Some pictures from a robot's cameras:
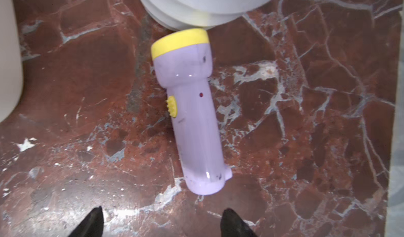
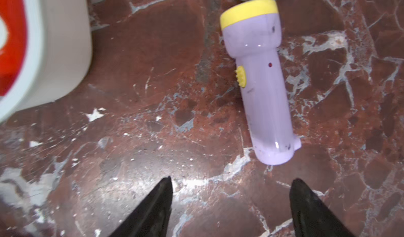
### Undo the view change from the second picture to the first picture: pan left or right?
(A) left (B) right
A

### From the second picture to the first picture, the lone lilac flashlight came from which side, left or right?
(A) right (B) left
A

